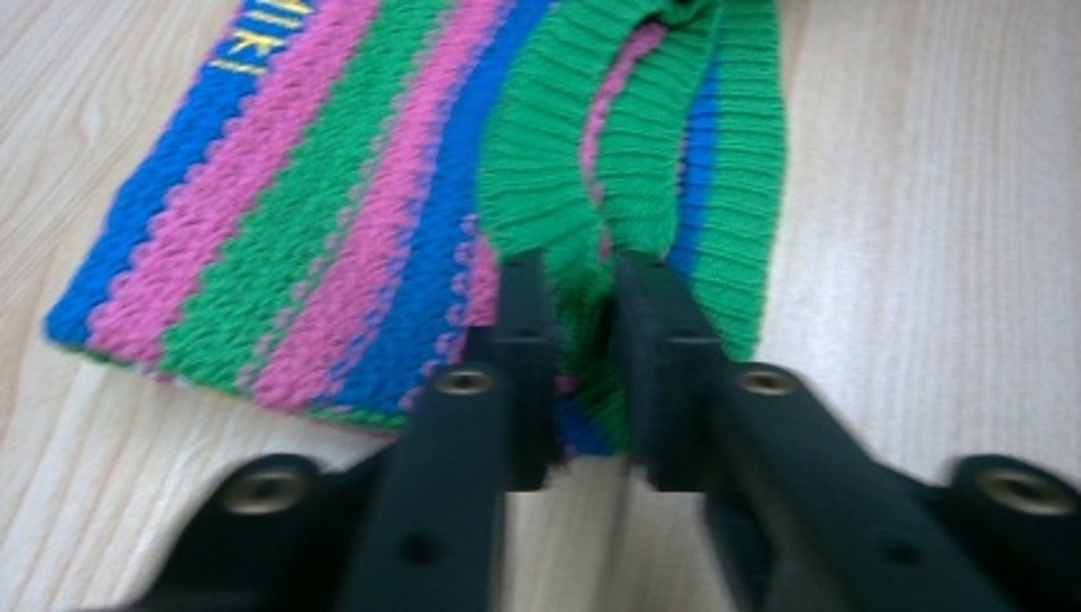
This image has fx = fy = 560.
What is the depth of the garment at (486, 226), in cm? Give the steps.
Physical size ≈ 14.7 cm
Endpoints: (105, 226), (773, 226)
Size in pixels = 773 − 105 = 668 px
Depth = focal length × physical size / size in pixels = 560 × 14.7 / 668 = 12.3 cm
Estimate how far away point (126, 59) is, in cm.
17.4
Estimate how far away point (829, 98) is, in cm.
14.8
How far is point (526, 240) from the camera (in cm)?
11.0
